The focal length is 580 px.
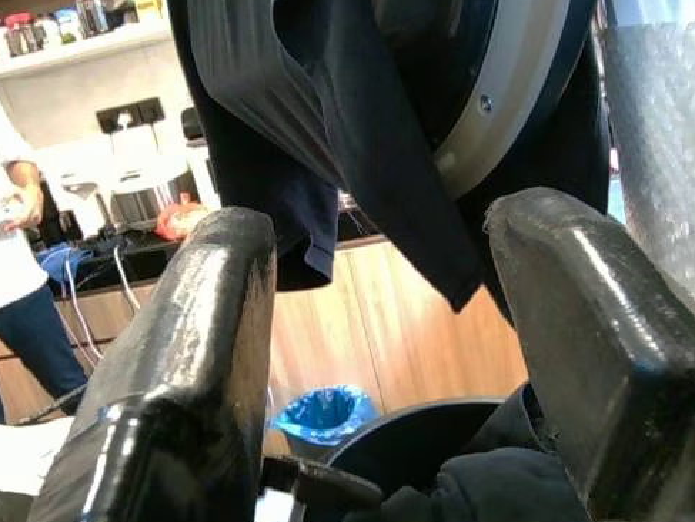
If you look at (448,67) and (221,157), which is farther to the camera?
(221,157)

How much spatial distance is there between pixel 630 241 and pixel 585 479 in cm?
3.0

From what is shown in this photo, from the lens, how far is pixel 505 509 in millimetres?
382

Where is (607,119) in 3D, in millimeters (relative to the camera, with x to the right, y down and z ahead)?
(141, -78, 308)

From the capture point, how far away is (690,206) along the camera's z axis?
232 mm

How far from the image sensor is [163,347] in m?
0.061

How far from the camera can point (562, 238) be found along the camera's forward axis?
0.073 metres

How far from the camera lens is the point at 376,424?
0.478 meters

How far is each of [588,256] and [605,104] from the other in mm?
271

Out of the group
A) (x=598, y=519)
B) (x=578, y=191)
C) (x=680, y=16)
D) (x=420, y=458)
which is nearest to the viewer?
(x=598, y=519)

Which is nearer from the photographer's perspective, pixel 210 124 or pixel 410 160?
pixel 410 160

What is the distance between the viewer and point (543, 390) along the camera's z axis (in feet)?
0.283

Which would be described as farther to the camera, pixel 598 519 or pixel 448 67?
pixel 448 67

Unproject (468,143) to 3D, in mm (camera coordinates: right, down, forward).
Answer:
(71, -69, 334)

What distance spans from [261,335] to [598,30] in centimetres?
27.7

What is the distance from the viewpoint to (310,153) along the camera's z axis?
488 millimetres

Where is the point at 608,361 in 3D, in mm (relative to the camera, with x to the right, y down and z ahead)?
(28, 11, 62)

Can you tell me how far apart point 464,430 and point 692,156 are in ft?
1.096

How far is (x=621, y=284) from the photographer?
0.064 m

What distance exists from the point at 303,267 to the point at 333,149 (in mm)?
298

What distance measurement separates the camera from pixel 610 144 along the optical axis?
319mm

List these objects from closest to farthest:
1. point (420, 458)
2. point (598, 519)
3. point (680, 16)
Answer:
point (598, 519) < point (680, 16) < point (420, 458)

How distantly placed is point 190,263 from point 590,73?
28.4 centimetres
